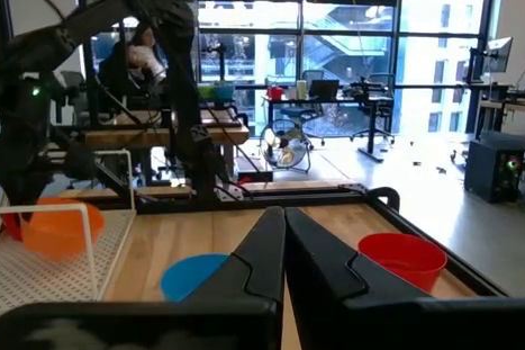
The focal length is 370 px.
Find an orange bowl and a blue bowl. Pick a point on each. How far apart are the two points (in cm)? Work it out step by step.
Orange bowl: at (52, 232), depth ≈ 54.5 cm
Blue bowl: at (187, 274), depth ≈ 48.2 cm
Difference across the image ≈ 21.9 cm
Depth difference = 54.5 - 48.2 = 6.3 cm
Total distance = sqrt(difference across the image^2 + depth difference^2) = sqrt(21.9^2 + 6.3^2) = 22.8 cm
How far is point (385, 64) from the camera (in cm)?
501.7
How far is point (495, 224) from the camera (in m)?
2.86
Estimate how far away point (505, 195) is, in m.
3.35
